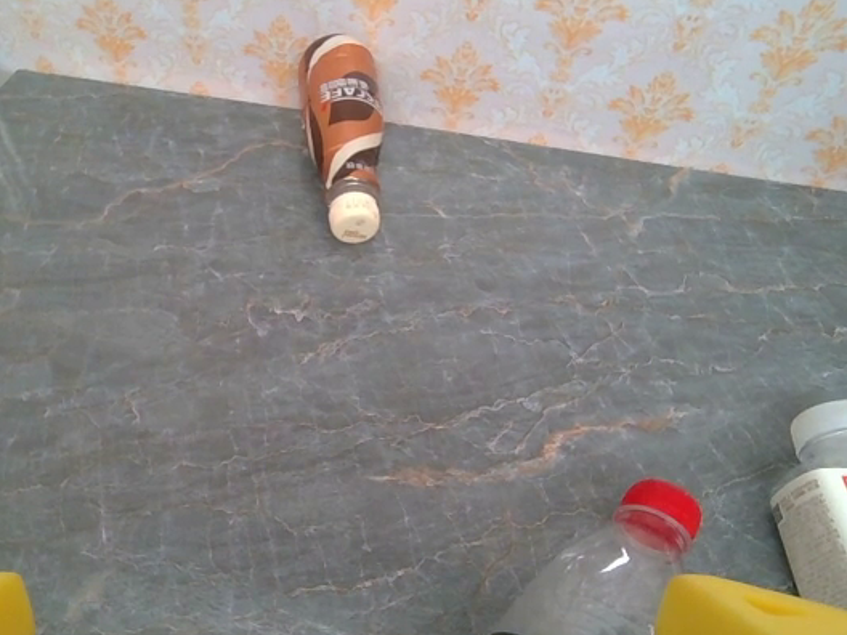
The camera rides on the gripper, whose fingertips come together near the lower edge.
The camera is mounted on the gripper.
Question: Please check if the fingers are aligned to the brown bottle at column 344, row 106 within 0.03m. True or false?
Answer: False.

Question: Quick one: lateral offset from the jaws to the red-capped bottle at column 584, row 619?
Answer: Right 0.088m.

Question: Must the end effector translate rightward to align with the labelled bottle at column 825, row 515? True or false?
Answer: True.

Question: How far forward is the brown bottle at column 344, row 106, measured from the fingertips along where the gripper points?
Answer: 0.388m.

Question: what's the forward distance to the labelled bottle at column 825, row 515 from the fingertips along the gripper's pointing direction
Answer: 0.153m.

Question: Ignoring left-right and up-down, how far ahead of the fingers along the tool axis is the red-capped bottle at column 584, row 619?
Answer: 0.099m.

